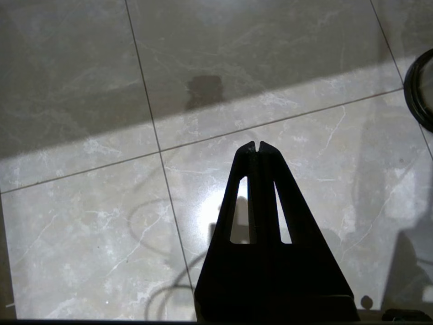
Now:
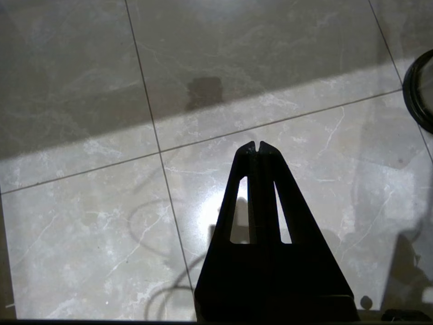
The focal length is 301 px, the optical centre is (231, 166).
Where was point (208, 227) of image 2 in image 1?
[209, 226]
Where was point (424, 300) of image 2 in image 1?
[425, 299]
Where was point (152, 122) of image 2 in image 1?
[152, 121]
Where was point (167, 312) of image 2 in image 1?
[167, 312]
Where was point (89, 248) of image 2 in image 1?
[89, 247]
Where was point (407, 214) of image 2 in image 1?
[408, 214]
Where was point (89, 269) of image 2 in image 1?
[89, 268]
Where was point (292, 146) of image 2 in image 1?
[292, 146]
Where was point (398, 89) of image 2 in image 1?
[400, 88]
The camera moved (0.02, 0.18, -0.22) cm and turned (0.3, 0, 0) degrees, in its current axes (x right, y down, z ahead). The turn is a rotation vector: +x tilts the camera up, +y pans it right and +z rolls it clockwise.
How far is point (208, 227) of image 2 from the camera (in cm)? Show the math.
Match in image 1: (209, 226)
Lens distortion: small
With the camera's turn undone = (209, 226) rotated by (-0.3, 0, 0) degrees = (209, 228)
Shift in x = 209 - 208 = 1 px, too small to triangulate
Estimated depth ≈ 66.4 cm
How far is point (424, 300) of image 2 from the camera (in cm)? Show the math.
Match in image 1: (425, 299)
Lens distortion: small
With the camera's turn undone = (425, 299) rotated by (-0.3, 0, 0) degrees = (425, 301)
Shift in x = 425 - 424 = 1 px, too small to triangulate
Estimated depth ≈ 63.8 cm
